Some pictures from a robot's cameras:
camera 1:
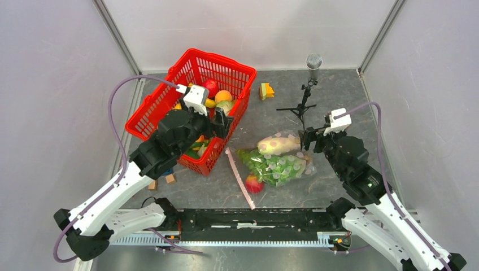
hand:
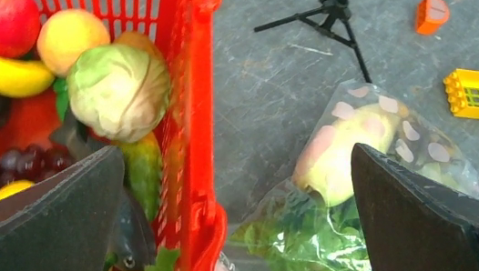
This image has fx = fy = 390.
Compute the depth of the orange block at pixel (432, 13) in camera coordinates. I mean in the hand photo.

About 0.609 metres.

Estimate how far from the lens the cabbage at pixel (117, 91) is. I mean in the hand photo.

About 0.345 metres.

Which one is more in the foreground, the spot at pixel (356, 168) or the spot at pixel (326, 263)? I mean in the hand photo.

The spot at pixel (356, 168).

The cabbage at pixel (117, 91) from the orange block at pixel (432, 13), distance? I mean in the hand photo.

About 0.515 metres.

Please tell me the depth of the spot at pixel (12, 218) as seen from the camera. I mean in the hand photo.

About 0.084 metres.

